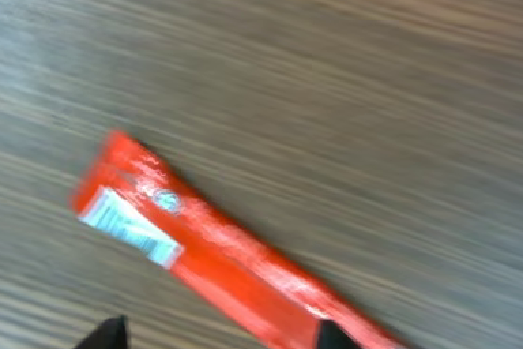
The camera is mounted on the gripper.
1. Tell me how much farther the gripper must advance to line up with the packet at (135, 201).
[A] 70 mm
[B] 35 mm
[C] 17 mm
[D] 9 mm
[A] 70 mm
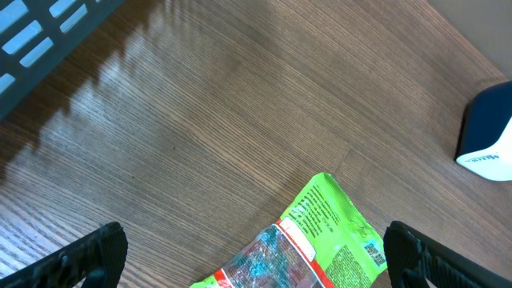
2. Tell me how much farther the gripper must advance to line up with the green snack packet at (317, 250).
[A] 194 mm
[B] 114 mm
[B] 114 mm
